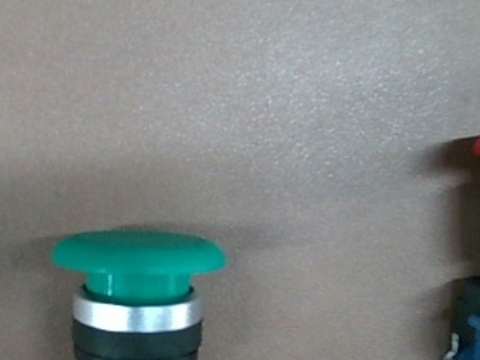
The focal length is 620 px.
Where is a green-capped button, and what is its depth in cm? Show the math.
Location: (129, 265)
Opposite edges: (65, 267), (222, 267)
Apparent size = 222 − 65 = 157 px
Actual size ≈ 3.4 cm
Depth = focal length × actual size ÷ apparent size = 620 × 3.4 ÷ 157 = 13.4 cm
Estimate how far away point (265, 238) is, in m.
0.160
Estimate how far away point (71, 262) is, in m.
0.133
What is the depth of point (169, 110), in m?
0.155
